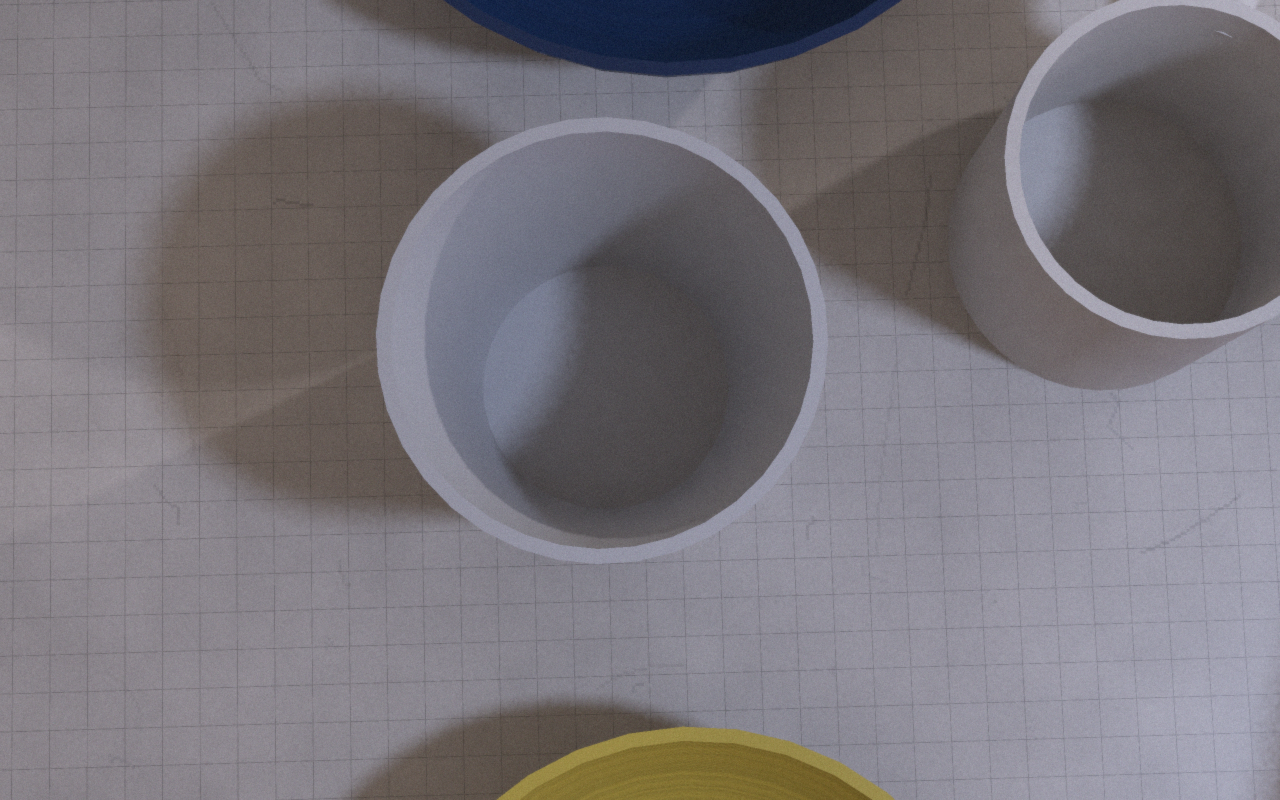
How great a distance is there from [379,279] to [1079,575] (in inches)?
7.09

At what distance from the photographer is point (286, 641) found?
19.65 inches

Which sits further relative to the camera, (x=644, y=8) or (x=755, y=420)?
(x=644, y=8)

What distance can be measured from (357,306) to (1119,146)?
18.6cm

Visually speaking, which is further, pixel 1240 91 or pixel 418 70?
pixel 418 70

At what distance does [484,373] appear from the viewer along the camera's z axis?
1.651 ft

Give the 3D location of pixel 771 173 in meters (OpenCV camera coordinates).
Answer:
(0.032, -0.055, 0.514)

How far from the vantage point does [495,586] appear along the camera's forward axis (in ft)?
1.644

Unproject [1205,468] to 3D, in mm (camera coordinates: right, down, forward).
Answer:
(134, 16, 505)

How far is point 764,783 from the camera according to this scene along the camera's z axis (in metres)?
0.471

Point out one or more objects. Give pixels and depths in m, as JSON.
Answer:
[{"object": "cup", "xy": [602, 340], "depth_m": 0.504}]

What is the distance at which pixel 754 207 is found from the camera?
43.8 centimetres

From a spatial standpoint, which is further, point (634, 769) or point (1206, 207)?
point (1206, 207)

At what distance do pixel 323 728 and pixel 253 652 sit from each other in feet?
0.079

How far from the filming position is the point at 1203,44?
460 mm

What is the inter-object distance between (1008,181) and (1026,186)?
0.256ft

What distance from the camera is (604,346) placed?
1.655 ft

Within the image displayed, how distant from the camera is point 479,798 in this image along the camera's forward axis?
1.623 ft
